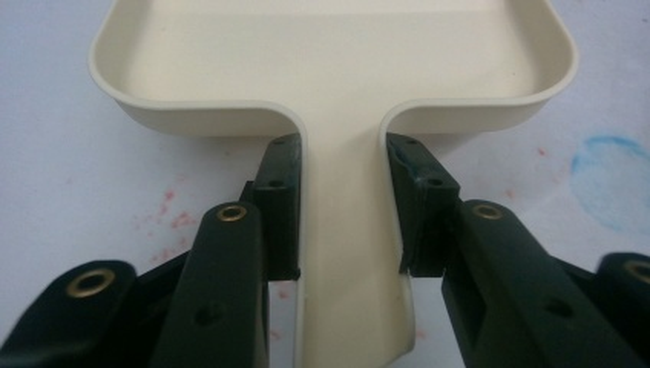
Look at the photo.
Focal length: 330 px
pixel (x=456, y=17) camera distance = 0.151m
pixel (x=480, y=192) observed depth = 0.152m
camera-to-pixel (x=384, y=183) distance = 0.092m
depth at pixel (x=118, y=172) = 0.159m
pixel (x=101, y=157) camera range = 0.163m
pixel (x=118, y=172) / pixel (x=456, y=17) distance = 0.174m
